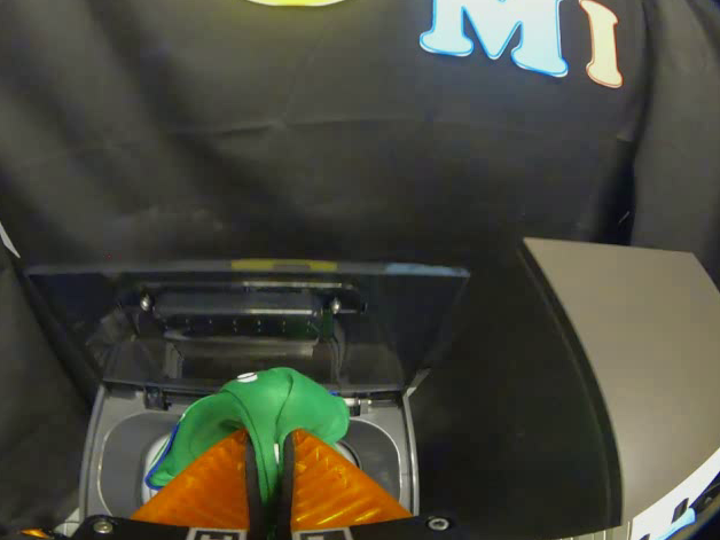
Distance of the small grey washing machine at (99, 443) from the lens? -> ~316 mm
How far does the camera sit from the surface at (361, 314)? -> ~324 mm
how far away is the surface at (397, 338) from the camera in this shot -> ~356 mm
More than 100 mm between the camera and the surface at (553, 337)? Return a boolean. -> true
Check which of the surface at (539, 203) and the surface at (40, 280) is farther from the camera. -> the surface at (539, 203)
